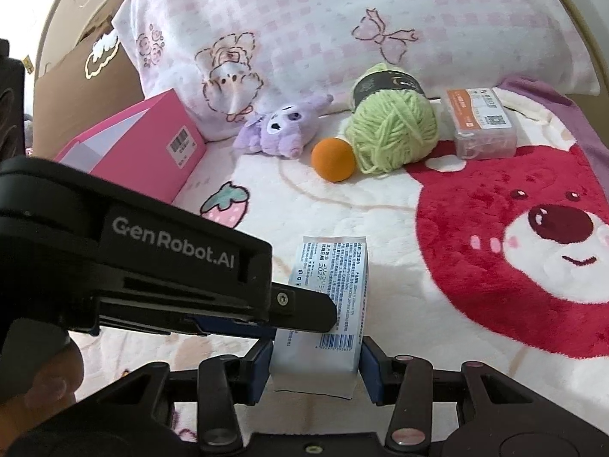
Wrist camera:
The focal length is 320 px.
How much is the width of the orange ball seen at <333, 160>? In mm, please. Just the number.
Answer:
39
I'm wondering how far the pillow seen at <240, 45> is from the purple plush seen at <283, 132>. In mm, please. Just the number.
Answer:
182
